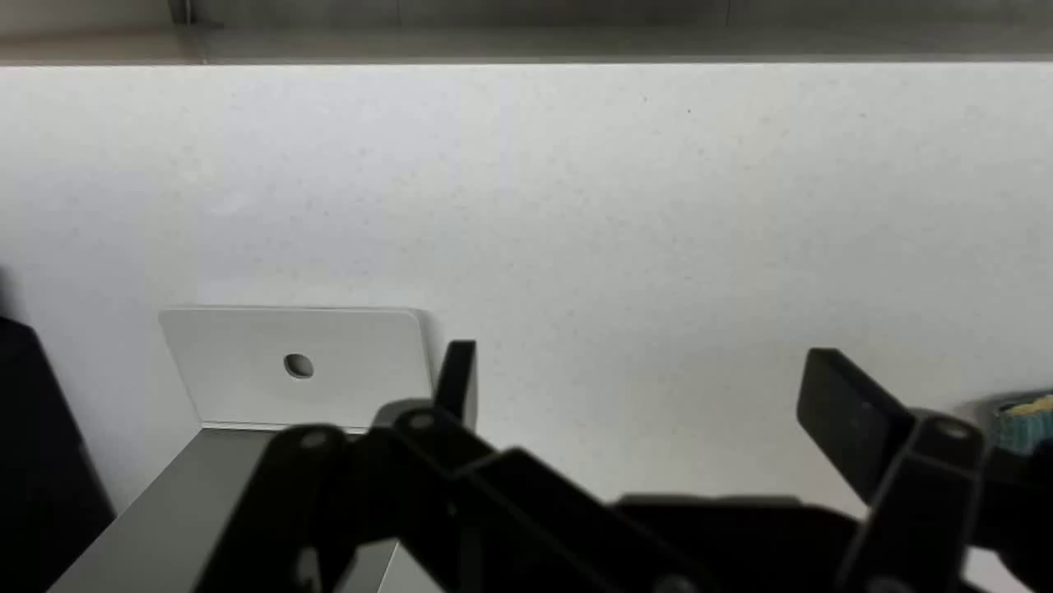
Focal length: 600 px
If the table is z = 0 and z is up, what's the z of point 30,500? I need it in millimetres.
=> 54 millimeters
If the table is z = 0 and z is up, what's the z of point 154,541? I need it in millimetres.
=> 122 millimeters
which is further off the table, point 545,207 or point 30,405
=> Point 30,405
